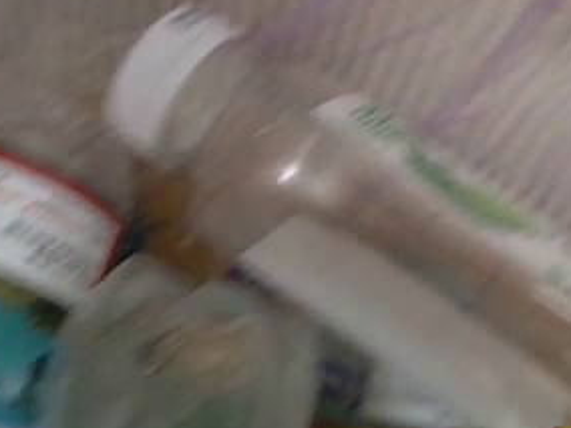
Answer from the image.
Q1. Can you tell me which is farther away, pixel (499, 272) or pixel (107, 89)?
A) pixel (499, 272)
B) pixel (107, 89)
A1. B)

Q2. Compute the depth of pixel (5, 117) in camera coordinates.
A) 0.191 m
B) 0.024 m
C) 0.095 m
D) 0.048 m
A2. A)

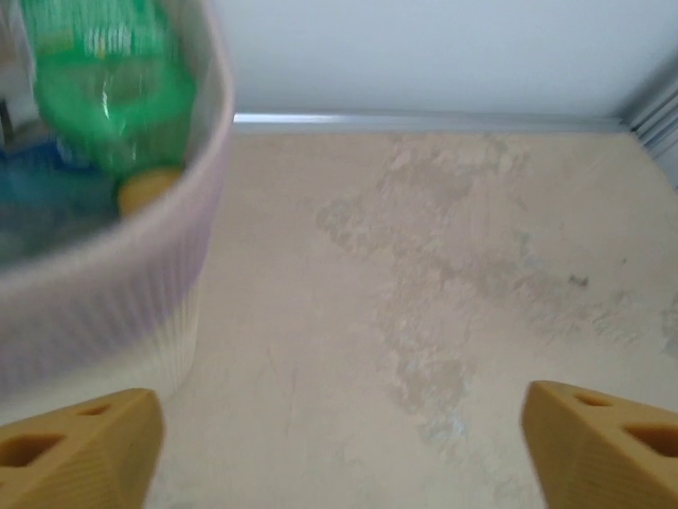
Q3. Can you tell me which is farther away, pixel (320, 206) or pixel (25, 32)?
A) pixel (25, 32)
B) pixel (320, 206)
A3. B)

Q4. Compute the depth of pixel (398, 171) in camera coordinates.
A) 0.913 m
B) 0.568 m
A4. B)

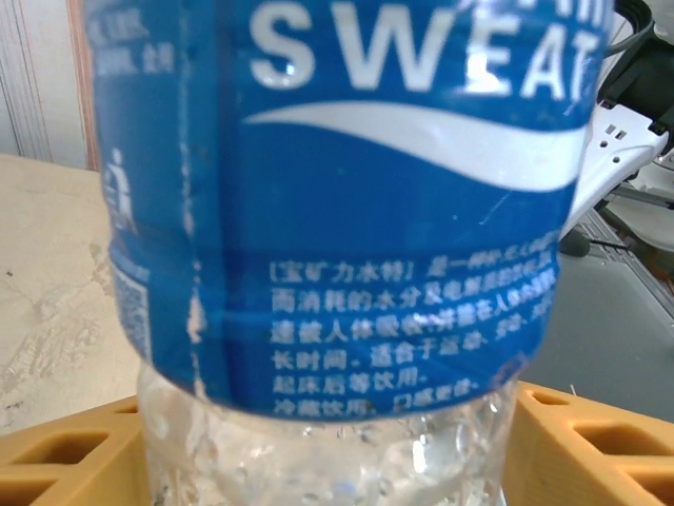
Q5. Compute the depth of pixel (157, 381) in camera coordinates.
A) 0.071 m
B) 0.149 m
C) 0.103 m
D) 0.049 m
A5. A)

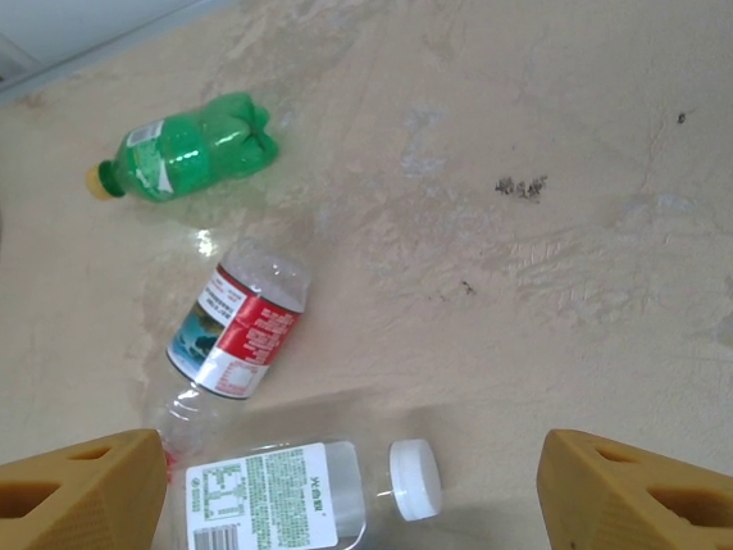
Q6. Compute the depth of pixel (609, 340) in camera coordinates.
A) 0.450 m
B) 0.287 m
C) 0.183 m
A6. B)

